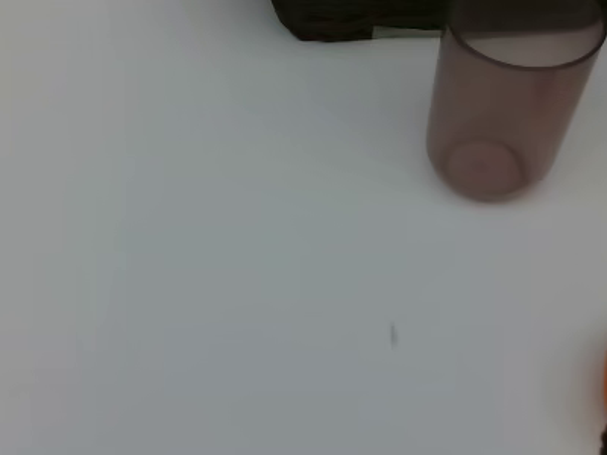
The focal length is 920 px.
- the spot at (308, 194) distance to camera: 47.8 cm
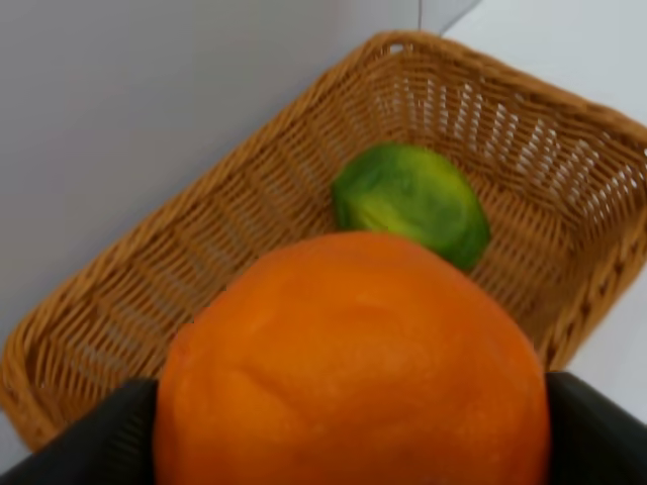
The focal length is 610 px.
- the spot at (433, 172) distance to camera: 38.6 cm
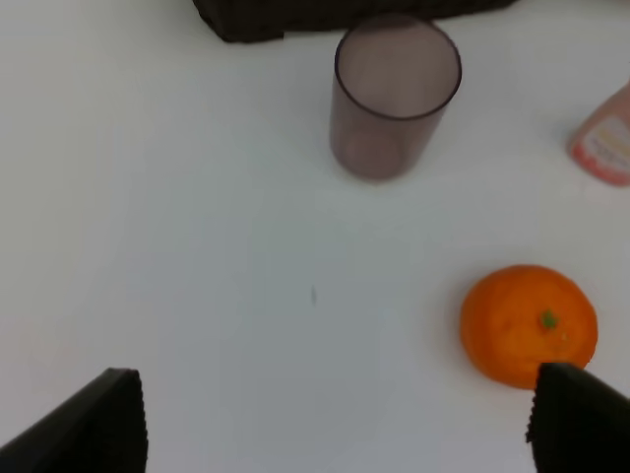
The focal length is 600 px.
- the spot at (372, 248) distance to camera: 39.2 cm
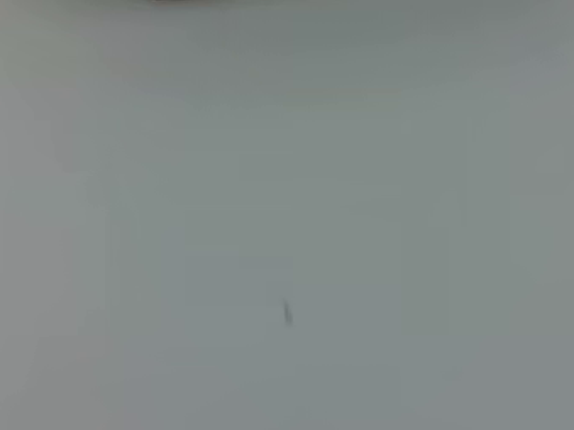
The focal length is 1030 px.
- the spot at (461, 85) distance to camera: 50.9 cm
